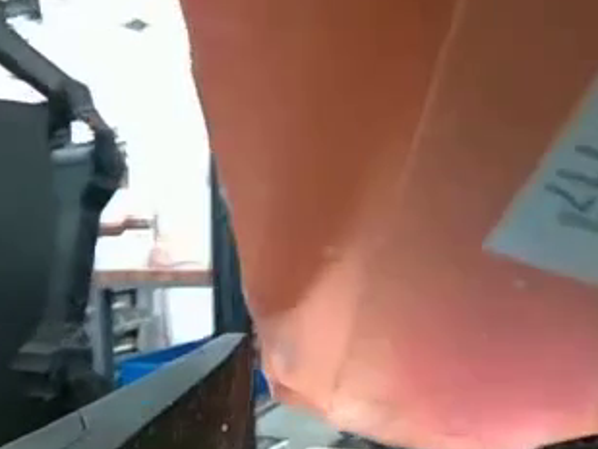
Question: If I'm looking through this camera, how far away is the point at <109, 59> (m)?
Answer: 3.565m

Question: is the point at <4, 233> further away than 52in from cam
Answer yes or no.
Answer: Yes

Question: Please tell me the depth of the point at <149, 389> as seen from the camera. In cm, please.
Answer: 8.5cm

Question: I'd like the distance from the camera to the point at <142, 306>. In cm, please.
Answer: 381.4cm

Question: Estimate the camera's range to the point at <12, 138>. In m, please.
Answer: 2.666m

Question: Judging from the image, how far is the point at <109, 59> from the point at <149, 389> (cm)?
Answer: 372.0cm

